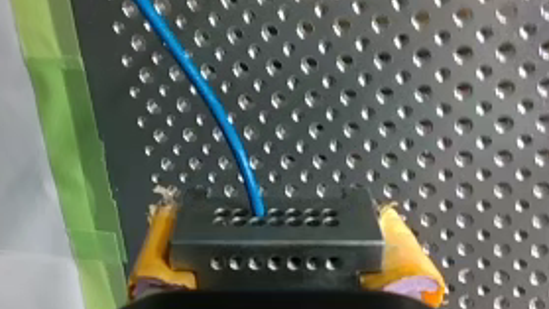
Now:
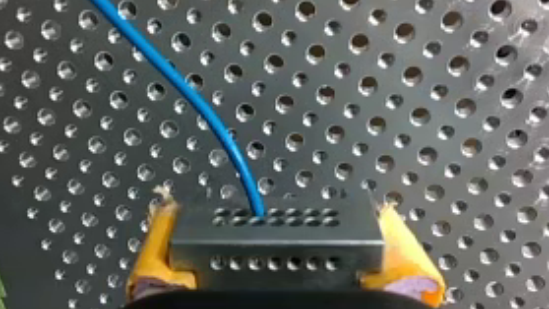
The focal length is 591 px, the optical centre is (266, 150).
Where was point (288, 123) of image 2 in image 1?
[387, 174]
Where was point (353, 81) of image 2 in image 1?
[449, 152]
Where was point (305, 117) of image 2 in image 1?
[403, 171]
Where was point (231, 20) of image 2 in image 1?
[357, 88]
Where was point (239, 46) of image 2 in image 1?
[359, 108]
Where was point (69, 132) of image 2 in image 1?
[205, 149]
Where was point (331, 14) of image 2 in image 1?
[442, 98]
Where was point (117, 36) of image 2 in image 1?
[259, 82]
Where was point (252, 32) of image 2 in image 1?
[373, 100]
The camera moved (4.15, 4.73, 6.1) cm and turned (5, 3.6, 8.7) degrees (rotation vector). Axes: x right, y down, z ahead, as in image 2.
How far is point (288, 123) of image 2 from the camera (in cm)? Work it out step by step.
In image 1: (387, 174)
Lens distortion: small
Without the rotation = (387, 174) rotated by (-5, -3.6, -8.7) degrees = (356, 209)
Parallax in y = 209 − 123 = 86 px
Pixels from centre = 209 − 150 = 59 px
Depth = (focal length × move down − pixels from centre × move ahead) ÷ parallax = (591 × 4.73 − 59 × 6.1) ÷ 86 = (2795.43 − 359.9) ÷ 86 = 2435.53 ÷ 86 = 28.3 cm
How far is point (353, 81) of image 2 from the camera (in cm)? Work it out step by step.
In image 1: (449, 152)
Lens distortion: small
Without the rotation = (449, 152) rotated by (-5, -3.6, -8.7) degrees = (412, 178)
Parallax in y = 178 − 81 = 97 px
Pixels from centre = 178 − 150 = 28 px
Depth = (focal length × move down − pixels from centre × move ahead) ÷ parallax = (591 × 4.73 − 28 × 6.1) ÷ 97 = (2795.43 − 170.8) ÷ 97 = 2624.63 ÷ 97 = 27.1 cm
